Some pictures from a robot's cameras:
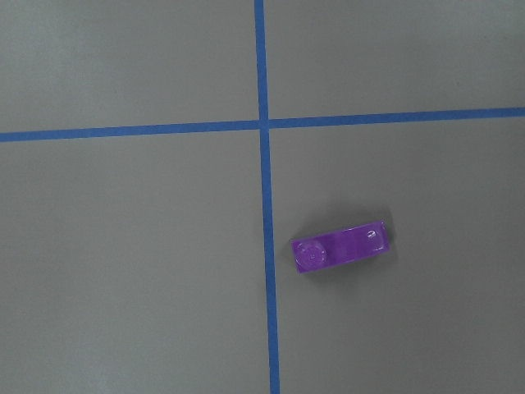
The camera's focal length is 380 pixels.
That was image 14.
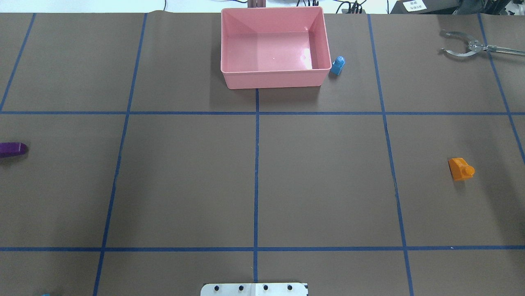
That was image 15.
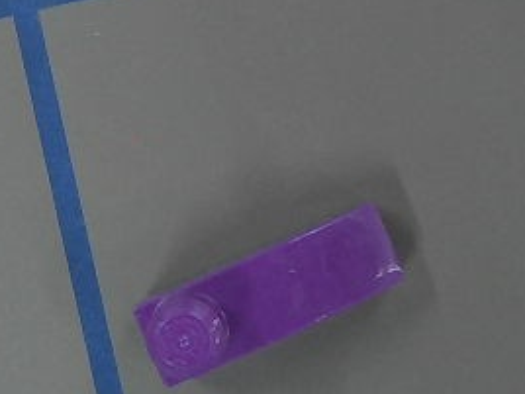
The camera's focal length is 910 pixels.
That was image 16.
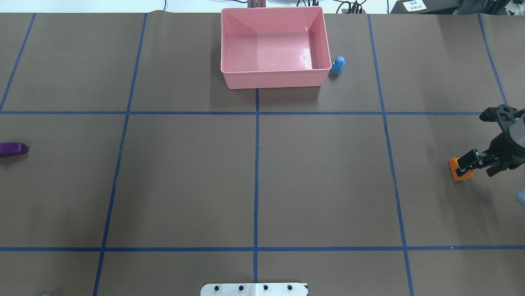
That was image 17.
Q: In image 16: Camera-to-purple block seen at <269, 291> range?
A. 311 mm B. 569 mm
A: A
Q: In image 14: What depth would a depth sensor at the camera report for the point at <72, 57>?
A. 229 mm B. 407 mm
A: B
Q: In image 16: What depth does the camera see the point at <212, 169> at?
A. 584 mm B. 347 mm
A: B
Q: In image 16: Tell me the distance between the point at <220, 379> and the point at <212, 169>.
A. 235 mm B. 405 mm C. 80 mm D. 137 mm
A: C
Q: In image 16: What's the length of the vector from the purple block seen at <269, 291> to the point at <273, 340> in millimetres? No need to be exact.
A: 17 mm
